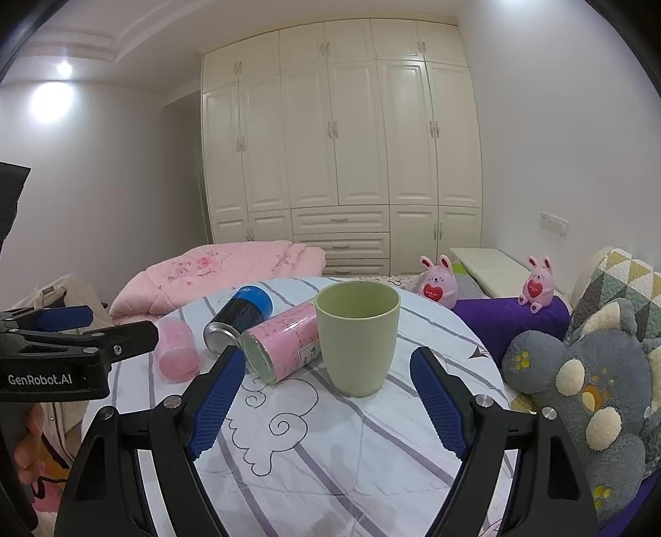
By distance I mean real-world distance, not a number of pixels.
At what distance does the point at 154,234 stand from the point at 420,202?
111.89 inches

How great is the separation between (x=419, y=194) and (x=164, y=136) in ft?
9.94

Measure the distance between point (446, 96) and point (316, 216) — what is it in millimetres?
1488

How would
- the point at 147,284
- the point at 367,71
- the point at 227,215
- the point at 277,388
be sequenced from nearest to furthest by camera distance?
the point at 277,388
the point at 147,284
the point at 367,71
the point at 227,215

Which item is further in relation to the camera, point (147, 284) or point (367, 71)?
point (367, 71)

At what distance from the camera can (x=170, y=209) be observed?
2.74 m

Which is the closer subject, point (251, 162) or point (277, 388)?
point (277, 388)

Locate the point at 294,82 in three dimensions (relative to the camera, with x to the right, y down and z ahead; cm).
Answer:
(-27.8, -152.4, 167.3)

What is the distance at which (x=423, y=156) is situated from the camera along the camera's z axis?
174.8cm

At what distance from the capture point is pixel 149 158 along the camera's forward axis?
2.25 metres

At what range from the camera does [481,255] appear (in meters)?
1.44

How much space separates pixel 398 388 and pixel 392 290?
0.10 meters

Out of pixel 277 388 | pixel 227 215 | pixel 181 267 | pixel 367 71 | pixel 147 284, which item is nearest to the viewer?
pixel 277 388

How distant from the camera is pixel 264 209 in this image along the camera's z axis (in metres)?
2.07

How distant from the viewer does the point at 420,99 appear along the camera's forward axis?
5.224 feet

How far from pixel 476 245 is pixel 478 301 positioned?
1.49 metres

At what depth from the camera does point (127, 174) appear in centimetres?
197.3

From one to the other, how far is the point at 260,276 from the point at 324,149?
1.24 meters

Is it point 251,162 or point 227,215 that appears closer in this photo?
point 251,162

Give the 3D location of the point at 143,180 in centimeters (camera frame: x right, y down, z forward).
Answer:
(-211.4, -104.0, 221.9)

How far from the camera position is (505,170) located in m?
1.31

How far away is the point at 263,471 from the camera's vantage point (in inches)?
5.95

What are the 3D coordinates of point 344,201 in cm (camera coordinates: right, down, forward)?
(10.6, -52.5, 195.8)
